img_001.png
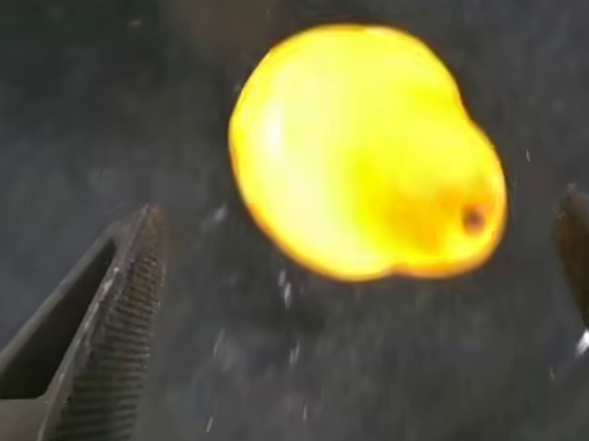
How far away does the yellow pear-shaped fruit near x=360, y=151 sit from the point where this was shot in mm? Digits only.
139
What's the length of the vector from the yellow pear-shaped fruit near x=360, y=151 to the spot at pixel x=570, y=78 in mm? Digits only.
137
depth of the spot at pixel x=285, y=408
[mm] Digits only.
206
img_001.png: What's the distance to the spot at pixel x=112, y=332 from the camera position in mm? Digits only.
99
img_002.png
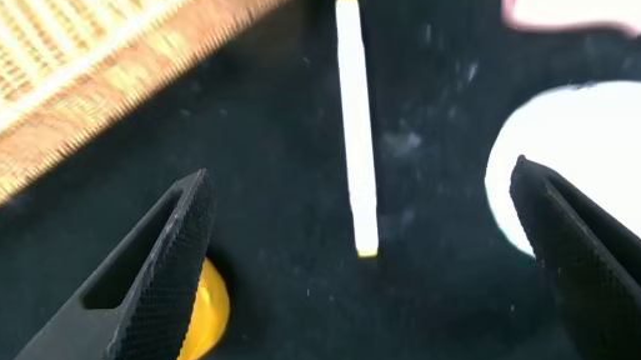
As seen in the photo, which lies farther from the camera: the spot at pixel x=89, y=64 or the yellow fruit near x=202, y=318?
yellow fruit near x=202, y=318
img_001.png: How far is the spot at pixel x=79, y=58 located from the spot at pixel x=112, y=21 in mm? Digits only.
15
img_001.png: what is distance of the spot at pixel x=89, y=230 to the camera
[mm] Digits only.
175
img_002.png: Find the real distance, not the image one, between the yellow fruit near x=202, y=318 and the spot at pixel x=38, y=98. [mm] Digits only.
136
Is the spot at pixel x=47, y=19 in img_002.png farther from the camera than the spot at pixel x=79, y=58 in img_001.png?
yes
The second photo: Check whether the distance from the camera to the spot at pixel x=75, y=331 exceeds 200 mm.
no
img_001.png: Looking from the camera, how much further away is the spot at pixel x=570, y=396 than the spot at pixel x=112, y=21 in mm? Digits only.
82
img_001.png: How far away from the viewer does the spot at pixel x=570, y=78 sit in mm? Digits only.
227
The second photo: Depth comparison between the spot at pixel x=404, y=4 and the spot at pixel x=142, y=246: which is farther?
spot at pixel x=404, y=4
